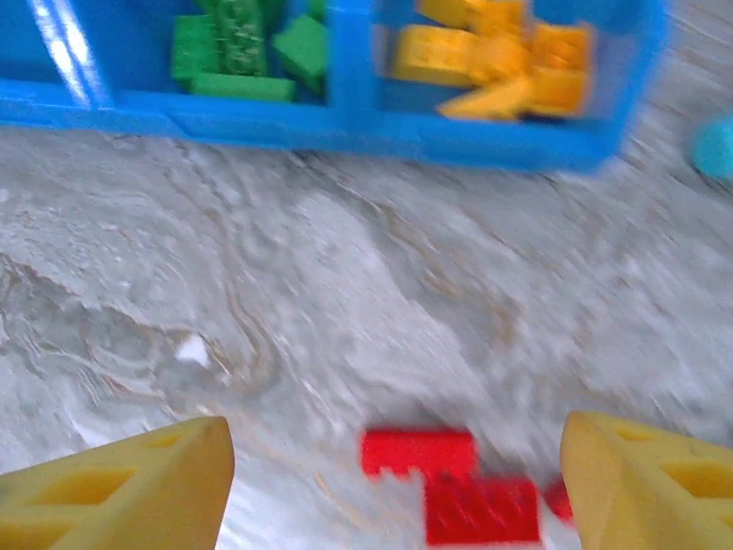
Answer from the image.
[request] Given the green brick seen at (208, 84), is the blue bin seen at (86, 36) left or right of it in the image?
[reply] Left
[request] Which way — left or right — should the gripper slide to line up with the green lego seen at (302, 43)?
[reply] Left
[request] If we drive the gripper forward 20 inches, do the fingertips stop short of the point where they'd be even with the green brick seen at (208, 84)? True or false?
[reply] False
